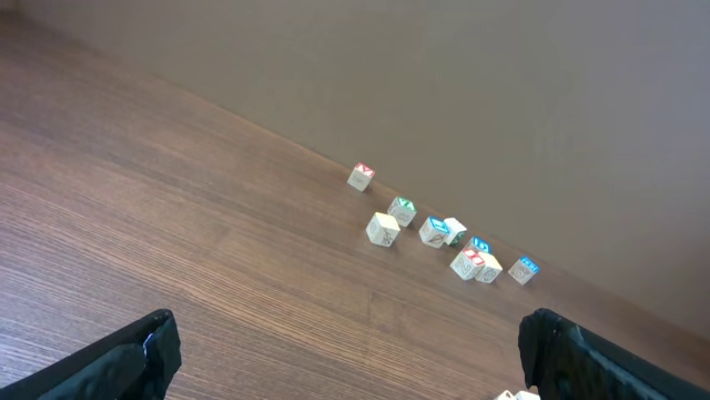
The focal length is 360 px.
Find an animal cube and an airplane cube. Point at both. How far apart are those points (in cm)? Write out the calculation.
Animal cube: at (383, 228), depth ≈ 45.9 cm
Airplane cube: at (363, 172), depth ≈ 56.5 cm
Offset across the image ≈ 8.2 cm
Depth offset = 56.5 - 45.9 = 10.6 cm
Straight-line distance = √(offset across the image² + depth offset²) = √(8.2² + 10.6²) = 13.4 cm
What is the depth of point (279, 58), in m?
0.559
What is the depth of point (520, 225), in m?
0.661
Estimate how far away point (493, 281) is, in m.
0.532
